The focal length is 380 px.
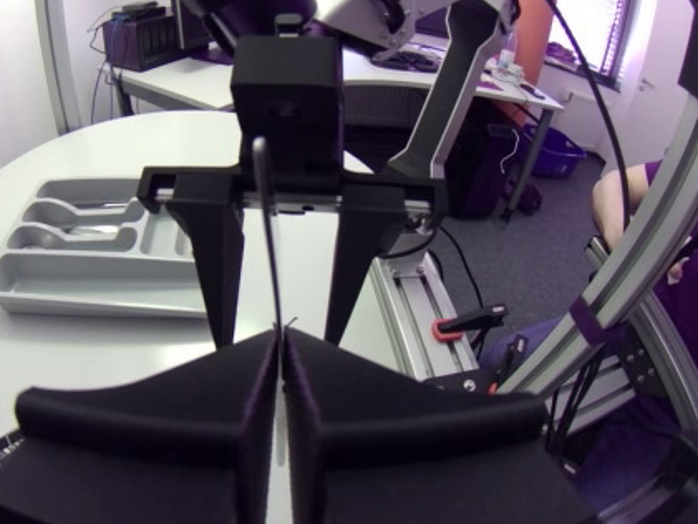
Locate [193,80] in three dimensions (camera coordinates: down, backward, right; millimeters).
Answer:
(-601, -1056, -496)

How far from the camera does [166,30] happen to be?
107.2 cm

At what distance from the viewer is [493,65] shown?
173.8cm

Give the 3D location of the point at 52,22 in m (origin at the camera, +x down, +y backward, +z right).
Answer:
(-0.567, -0.536, -0.670)

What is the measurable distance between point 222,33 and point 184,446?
19.2cm

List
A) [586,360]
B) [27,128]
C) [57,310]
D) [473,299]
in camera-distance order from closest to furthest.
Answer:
[586,360] → [57,310] → [27,128] → [473,299]

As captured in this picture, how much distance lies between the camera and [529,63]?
1.842 m

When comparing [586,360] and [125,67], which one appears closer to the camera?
[586,360]

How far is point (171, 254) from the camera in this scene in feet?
1.539

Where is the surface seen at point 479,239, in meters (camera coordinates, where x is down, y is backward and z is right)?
(-0.105, -1.857, 0.680)

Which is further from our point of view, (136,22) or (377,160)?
(377,160)

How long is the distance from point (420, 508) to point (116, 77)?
5.049 feet

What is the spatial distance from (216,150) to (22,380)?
23.58 inches

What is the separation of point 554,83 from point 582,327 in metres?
3.155

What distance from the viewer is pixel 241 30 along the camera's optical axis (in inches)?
6.13

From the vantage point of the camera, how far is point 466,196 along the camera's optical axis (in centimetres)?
184.4

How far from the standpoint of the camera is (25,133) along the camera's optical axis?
2.581ft

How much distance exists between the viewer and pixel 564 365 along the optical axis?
8.90 inches

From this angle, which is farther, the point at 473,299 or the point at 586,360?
the point at 473,299

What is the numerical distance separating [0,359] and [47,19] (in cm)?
77.6

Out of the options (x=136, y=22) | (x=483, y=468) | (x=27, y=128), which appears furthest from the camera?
(x=136, y=22)

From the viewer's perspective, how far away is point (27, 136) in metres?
0.798

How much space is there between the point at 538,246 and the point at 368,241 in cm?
203.0
